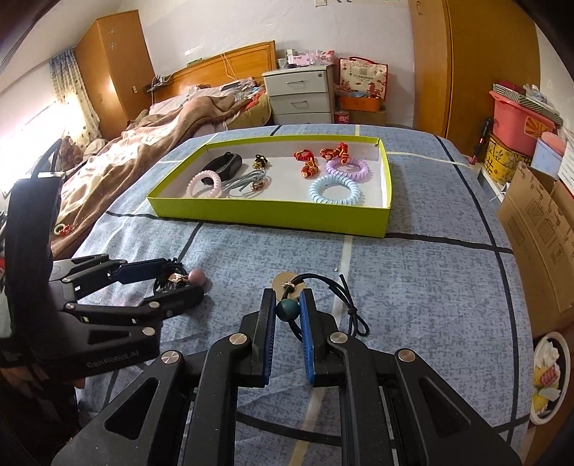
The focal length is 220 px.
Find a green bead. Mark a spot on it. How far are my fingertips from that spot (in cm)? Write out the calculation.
Where the fingertips would meet: pixel (287, 301), depth ≈ 12.9 cm
Green bead: pixel (287, 309), depth ≈ 11.9 cm
Ahead = object depth − fingertip depth = 11.9 − 12.9 = -1.0 cm
Right of the fingertips ≈ 0.0 cm
Down from the fingertips ≈ 0.2 cm
Total distance = √(ahead² + right² + down²) = √((-1.0)² + 0.0² + 0.2²) = 1.0 cm
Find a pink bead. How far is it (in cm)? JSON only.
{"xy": [196, 277], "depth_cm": 17.0}
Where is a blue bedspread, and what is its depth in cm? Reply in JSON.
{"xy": [437, 288], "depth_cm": 13.6}
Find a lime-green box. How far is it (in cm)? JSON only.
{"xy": [283, 204], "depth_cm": 18.2}
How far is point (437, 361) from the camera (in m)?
0.101
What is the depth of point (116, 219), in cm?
28.7
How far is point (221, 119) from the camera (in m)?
0.946
